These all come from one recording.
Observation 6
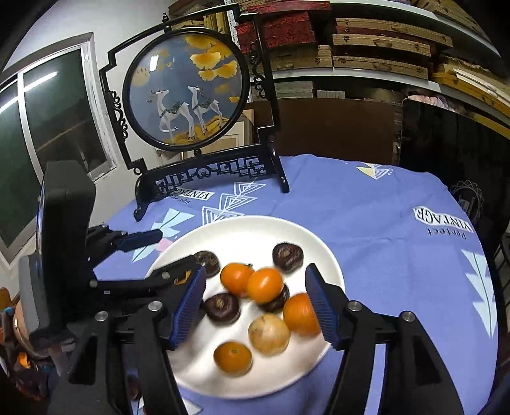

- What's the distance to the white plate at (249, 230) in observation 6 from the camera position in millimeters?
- 308 mm.
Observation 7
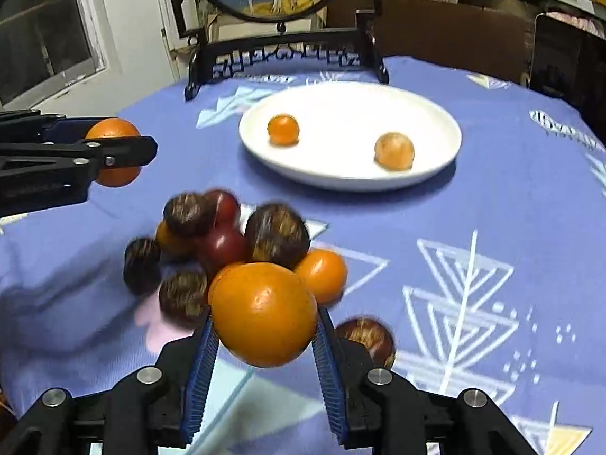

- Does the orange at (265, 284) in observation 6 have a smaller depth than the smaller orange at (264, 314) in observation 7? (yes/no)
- No.
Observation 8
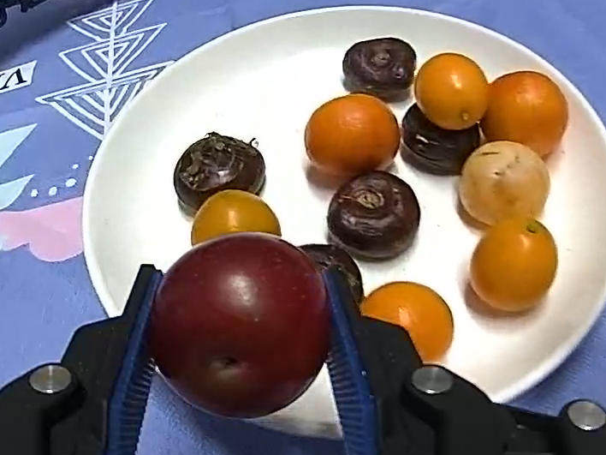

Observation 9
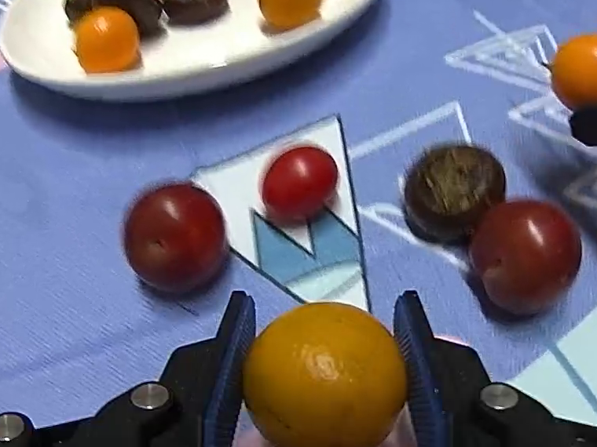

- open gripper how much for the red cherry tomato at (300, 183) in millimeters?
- 29 mm.
